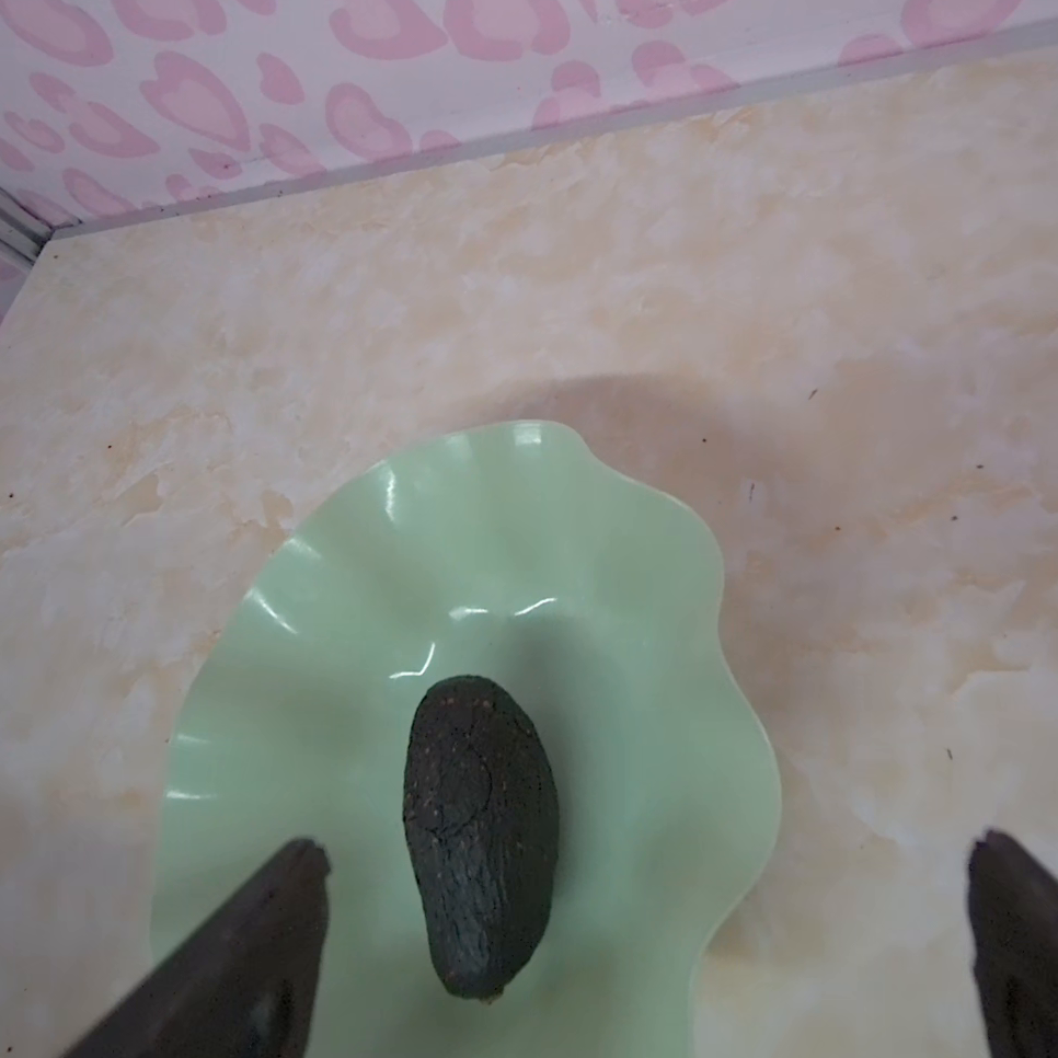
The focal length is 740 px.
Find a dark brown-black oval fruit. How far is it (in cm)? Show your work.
Pixel: (482, 825)
Edge pixels: (409, 850), (561, 823)
Size in pixels = sqrt((561 - 409)**2 + (850 - 823)**2) = 154 px
Actual size ~ 5.0 cm
Depth = focal length * actual size / size in pixels = 740 * 5.0 / 154 = 24.0 cm
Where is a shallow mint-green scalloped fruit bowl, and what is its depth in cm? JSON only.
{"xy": [459, 529], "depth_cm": 30.1}
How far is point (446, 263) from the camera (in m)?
0.433
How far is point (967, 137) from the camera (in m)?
0.339
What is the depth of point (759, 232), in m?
0.359
